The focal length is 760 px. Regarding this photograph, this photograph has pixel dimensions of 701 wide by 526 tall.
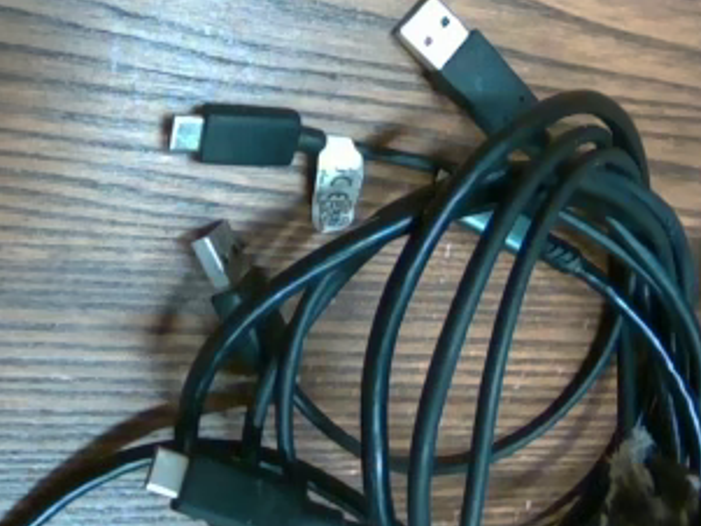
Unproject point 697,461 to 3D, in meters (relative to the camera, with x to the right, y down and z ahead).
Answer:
(0.088, 0.051, 0.209)

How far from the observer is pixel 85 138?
0.488 ft

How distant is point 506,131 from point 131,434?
0.336 feet

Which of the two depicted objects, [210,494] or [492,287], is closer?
[210,494]

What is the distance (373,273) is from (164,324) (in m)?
0.051

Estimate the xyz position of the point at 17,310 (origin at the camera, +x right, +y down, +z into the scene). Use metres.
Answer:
(-0.069, 0.010, 0.151)

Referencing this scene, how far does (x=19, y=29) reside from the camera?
0.139 m

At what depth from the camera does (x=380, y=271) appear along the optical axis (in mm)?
183

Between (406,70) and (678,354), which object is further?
(678,354)

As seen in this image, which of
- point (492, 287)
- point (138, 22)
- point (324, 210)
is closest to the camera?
point (138, 22)

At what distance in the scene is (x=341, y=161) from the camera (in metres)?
0.167

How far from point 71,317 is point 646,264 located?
0.132 meters

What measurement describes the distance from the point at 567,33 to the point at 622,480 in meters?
0.123

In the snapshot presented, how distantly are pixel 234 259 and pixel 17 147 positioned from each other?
0.168ft

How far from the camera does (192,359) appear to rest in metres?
0.169

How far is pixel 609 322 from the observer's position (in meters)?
0.214

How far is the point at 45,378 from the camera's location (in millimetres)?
156

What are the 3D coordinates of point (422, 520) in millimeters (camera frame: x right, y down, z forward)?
(13, 48, 146)

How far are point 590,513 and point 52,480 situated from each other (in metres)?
0.144

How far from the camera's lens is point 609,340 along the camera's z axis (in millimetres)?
212

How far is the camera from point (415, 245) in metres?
0.141

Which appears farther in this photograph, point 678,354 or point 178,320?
point 678,354

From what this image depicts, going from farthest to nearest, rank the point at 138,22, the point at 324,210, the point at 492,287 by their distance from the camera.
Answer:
the point at 492,287 → the point at 324,210 → the point at 138,22
